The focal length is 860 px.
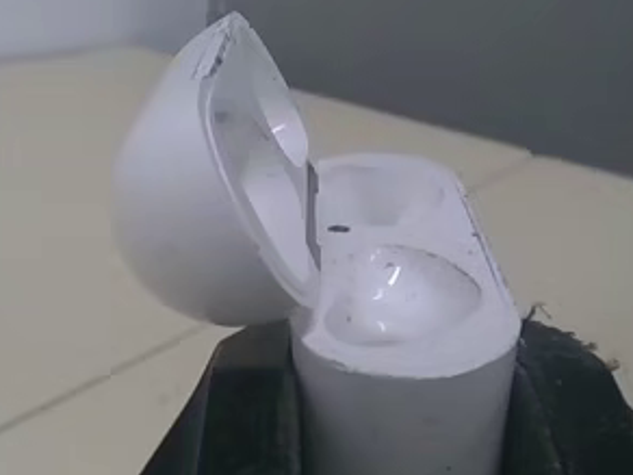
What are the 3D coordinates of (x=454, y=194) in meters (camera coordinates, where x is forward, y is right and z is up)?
(0.099, 0.016, 0.005)

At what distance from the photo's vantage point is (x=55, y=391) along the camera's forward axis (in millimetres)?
264

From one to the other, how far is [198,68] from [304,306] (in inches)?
1.01

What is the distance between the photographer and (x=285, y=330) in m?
0.082

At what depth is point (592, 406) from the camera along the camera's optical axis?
0.071m

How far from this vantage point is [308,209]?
0.089m

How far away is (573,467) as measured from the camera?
6.4cm

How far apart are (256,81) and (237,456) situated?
0.046 metres

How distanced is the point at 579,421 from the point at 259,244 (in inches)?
1.21

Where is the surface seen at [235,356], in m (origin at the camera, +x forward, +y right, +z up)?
(0.078, -0.007, -0.011)

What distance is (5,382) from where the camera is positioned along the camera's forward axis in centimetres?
26.5

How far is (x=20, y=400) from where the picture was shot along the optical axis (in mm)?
259

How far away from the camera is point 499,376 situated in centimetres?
7.3

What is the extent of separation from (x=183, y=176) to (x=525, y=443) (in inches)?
1.46

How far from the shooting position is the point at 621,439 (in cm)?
6.7

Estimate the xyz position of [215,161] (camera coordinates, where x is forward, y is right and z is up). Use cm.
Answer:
(7.4, -0.9, 0.6)
